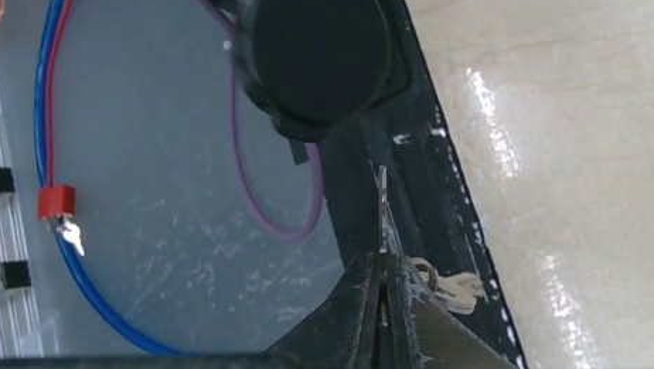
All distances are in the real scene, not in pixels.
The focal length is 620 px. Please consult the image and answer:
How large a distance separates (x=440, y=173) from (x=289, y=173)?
0.13m

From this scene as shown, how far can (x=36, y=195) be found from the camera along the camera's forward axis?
69.4 cm

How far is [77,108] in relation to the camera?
65.7 cm

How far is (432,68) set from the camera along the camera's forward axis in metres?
0.43

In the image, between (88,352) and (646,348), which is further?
(88,352)

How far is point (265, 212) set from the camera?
0.51 metres

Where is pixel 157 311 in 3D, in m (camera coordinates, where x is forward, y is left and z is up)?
(0.581, 0.152, -0.115)

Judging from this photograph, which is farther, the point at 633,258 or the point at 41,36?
the point at 41,36

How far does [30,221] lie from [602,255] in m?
0.59

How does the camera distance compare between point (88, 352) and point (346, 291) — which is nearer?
point (346, 291)

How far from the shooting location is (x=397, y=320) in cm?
9.8

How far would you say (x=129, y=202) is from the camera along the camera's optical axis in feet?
1.99

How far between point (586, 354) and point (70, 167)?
1.734ft

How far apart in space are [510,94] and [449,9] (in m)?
0.08

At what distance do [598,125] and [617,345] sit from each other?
135 mm

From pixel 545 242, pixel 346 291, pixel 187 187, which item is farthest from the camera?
pixel 187 187

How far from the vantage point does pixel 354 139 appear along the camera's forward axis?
18.13 inches

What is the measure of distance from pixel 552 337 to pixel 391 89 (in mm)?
201

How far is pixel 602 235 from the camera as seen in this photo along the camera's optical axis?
1.193ft

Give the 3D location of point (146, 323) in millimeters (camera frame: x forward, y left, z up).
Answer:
(589, 164, -127)

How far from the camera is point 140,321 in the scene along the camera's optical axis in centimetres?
59.4

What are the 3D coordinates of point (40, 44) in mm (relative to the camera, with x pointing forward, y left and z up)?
(695, 309, 153)

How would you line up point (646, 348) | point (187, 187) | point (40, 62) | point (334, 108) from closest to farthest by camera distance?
point (334, 108), point (646, 348), point (187, 187), point (40, 62)
